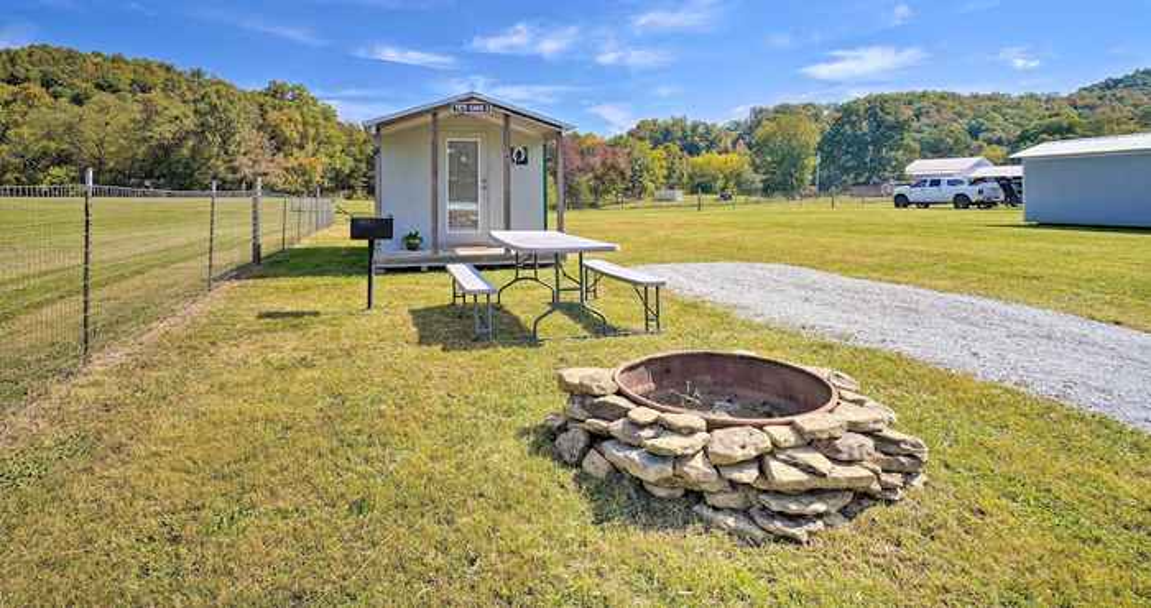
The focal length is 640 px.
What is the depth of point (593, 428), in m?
2.96
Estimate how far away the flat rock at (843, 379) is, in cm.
327.0
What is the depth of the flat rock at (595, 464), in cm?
287.5
